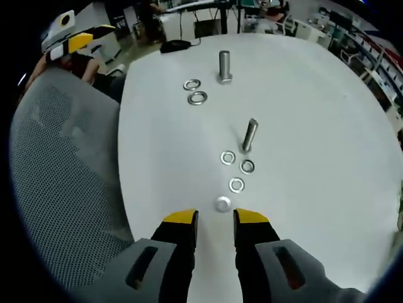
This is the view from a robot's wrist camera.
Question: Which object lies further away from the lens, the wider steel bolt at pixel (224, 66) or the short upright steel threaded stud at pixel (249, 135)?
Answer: The wider steel bolt is further away.

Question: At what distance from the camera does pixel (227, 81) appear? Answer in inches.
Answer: Looks like 9.5 in.

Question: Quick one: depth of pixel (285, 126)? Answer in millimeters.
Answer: 187 mm.

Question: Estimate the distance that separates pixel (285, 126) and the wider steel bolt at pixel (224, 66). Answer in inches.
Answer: Somewhere around 5.9 in.

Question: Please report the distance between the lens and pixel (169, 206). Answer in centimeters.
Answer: I'd say 15.0 cm.

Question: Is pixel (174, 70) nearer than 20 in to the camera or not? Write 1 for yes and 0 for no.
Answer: 1

